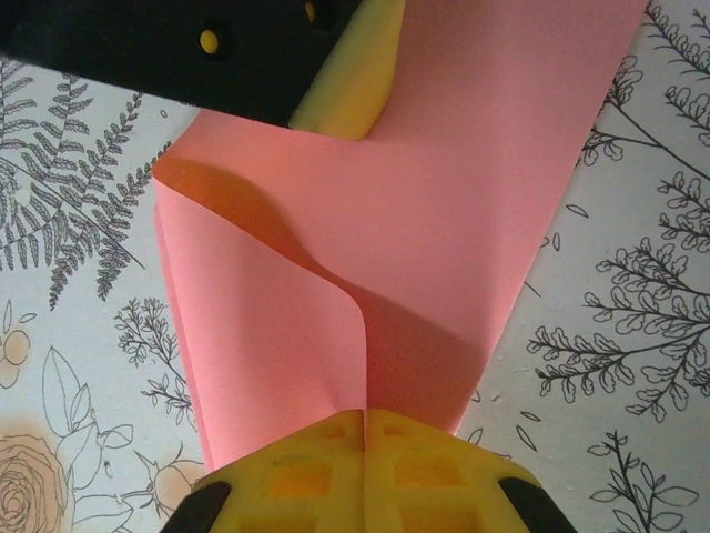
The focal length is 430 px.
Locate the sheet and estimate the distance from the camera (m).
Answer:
(466, 200), 0.098 m

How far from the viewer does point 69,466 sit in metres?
0.119

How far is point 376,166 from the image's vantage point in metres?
0.104

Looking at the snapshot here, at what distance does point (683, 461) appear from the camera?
80 mm

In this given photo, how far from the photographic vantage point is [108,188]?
13.1 cm

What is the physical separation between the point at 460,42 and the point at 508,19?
0.038 feet

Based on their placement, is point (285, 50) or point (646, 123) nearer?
point (285, 50)

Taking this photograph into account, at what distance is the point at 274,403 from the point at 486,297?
57 millimetres

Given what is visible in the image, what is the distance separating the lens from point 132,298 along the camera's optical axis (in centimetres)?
12.2

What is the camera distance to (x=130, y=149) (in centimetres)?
13.1

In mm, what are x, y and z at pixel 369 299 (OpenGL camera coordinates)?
(3, -8, -101)

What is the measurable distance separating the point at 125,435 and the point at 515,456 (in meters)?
0.099

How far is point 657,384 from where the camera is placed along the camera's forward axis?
8.4 cm

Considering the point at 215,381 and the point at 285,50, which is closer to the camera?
the point at 285,50

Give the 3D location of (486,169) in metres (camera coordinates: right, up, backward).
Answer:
(0.029, 0.022, -0.098)

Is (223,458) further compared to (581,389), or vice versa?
(223,458)

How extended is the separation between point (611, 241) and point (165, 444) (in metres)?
0.117

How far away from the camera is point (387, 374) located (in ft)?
0.321
